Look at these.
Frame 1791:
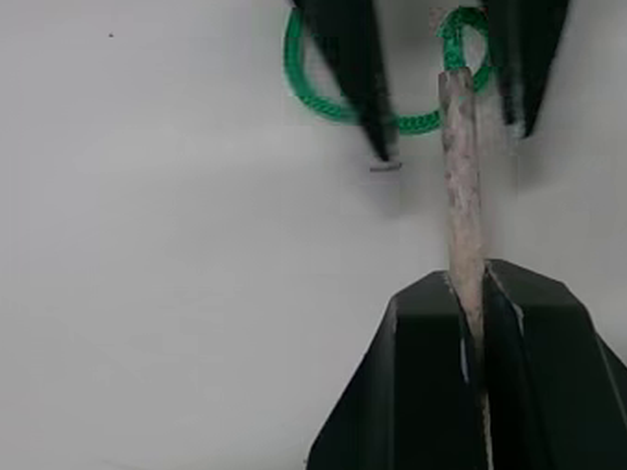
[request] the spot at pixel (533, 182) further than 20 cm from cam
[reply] No
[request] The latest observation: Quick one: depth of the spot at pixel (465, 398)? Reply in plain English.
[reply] It's roughly 6.5 cm from the lens.
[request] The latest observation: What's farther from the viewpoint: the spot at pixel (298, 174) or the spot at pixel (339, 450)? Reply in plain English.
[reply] The spot at pixel (298, 174) is further.
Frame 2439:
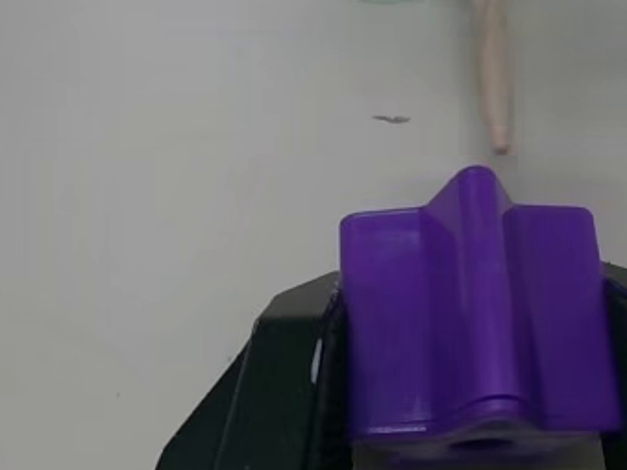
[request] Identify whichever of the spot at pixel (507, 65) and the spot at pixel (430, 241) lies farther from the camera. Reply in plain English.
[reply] That's the spot at pixel (507, 65).
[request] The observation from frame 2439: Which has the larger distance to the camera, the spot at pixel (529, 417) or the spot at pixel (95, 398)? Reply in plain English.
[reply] The spot at pixel (95, 398) is deeper.
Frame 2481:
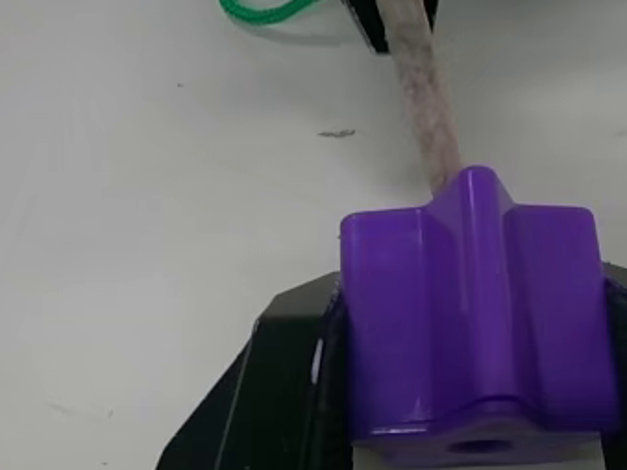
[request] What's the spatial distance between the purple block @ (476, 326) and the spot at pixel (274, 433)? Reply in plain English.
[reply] My estimate is 2.3 cm.
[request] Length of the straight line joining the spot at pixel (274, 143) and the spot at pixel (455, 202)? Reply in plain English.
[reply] That's roughly 4.6 cm.
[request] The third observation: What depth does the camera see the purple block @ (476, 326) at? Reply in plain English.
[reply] 7.2 cm from the camera.
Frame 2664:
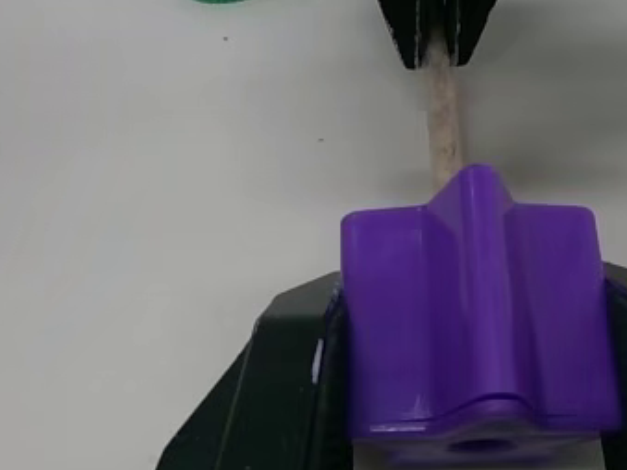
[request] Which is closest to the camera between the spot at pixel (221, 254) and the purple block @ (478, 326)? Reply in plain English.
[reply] The purple block @ (478, 326), by the look of it.
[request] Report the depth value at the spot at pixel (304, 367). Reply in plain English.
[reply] Around 7.0 cm.
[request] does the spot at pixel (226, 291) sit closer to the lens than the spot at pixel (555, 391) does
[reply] No
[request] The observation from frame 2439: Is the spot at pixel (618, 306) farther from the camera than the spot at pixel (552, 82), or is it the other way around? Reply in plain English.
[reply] The spot at pixel (552, 82) lies farther out.
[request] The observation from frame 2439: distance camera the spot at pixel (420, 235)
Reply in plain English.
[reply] Maybe 8.6 cm.
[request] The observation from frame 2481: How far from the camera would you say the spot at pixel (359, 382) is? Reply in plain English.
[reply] 7.9 cm or so.
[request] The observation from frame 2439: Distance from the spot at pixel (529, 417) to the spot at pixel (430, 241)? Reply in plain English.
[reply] Around 2.4 cm.
